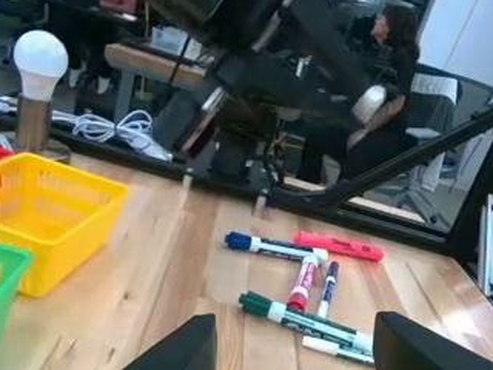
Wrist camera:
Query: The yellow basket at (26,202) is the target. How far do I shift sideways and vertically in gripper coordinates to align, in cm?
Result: Left by 23.3 cm and down by 6.5 cm.
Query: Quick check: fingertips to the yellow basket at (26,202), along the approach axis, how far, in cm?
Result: 37.4 cm.
